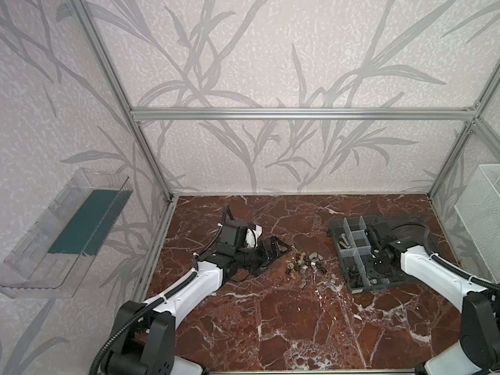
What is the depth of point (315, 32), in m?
0.802
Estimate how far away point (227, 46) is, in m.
0.828
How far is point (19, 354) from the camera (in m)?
0.593
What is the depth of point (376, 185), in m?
1.263
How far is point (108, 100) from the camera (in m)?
0.882
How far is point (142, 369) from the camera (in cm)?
42.9
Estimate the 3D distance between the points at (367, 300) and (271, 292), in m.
0.323
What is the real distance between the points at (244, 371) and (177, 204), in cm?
75.1
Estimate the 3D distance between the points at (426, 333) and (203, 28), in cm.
112.4
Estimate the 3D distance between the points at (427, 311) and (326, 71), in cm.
84.2
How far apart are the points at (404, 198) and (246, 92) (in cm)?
79.8
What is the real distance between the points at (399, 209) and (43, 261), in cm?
119.1
